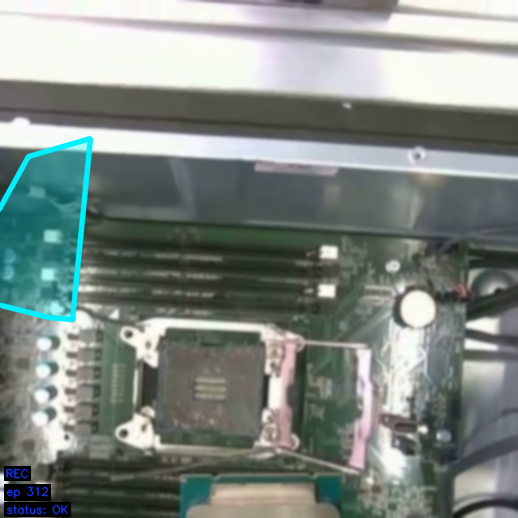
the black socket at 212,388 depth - 0.305 meters
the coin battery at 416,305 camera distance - 0.305 meters
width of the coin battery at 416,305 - 0.024 meters
